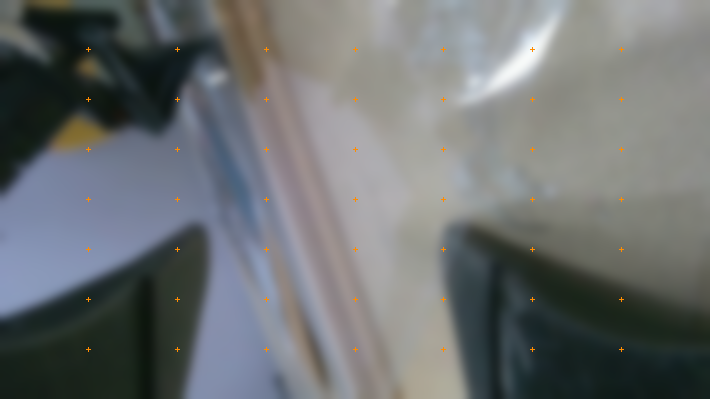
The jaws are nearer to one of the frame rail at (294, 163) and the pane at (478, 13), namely the pane.
